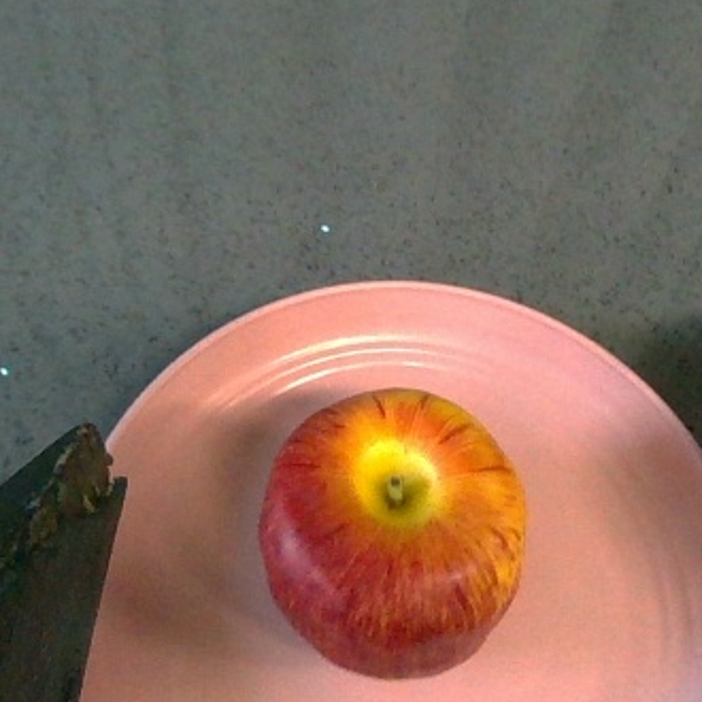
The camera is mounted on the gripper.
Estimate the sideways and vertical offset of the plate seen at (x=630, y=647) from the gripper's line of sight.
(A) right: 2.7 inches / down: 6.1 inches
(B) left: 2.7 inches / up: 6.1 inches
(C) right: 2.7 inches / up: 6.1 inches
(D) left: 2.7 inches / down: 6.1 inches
A
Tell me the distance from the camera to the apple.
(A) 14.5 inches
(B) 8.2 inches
B
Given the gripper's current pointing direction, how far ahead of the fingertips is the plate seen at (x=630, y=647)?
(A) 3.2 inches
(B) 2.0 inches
A
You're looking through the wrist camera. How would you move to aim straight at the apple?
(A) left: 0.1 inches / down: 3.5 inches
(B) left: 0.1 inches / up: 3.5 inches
A
